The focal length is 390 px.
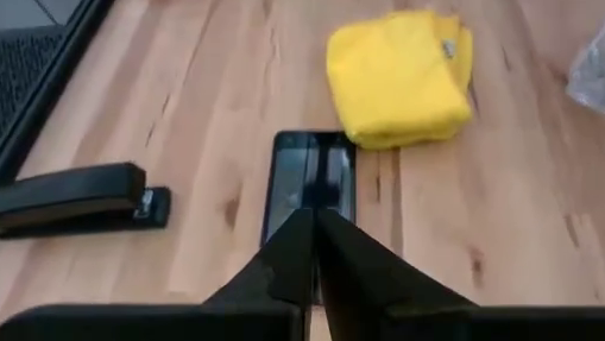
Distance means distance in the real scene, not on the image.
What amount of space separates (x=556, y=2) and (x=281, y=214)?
0.375 m

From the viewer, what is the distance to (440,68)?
0.326 m

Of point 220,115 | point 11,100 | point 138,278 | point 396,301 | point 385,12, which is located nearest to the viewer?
point 396,301

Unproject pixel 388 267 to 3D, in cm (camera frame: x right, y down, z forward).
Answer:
(1.6, 1.8, 7.2)

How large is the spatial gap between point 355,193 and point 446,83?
0.115 metres

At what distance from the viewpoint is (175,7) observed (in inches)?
18.96

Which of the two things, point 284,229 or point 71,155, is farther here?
point 71,155

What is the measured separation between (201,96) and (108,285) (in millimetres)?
199

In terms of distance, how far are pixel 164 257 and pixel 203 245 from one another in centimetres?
3.3

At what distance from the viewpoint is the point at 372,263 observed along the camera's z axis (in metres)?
0.074

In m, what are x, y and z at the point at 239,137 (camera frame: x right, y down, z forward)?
(-0.060, -0.031, 0.361)

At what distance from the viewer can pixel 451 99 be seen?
0.308 meters

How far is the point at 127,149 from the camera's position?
36.6 cm

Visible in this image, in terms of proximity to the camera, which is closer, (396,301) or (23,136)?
(396,301)

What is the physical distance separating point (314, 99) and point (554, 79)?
22.3 centimetres

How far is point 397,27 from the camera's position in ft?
1.188

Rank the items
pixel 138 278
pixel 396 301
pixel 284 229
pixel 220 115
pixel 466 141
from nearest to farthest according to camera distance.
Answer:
pixel 396 301, pixel 284 229, pixel 138 278, pixel 466 141, pixel 220 115

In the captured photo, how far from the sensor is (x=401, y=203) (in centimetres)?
31.1

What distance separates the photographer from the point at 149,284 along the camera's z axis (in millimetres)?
294

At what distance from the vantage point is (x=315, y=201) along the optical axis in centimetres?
31.6

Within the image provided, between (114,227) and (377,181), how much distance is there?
0.221 meters

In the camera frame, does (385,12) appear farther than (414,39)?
Yes

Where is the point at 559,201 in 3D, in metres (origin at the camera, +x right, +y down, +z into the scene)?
(0.195, 0.023, 0.301)
